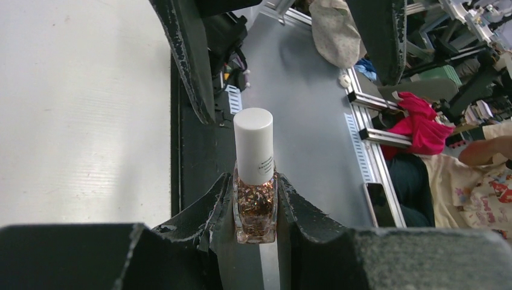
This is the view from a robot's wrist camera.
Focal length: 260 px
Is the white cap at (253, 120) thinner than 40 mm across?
yes

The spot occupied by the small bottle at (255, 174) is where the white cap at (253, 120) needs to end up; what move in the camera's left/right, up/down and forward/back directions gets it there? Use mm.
right: 1 mm, down: 22 mm, forward: 12 mm

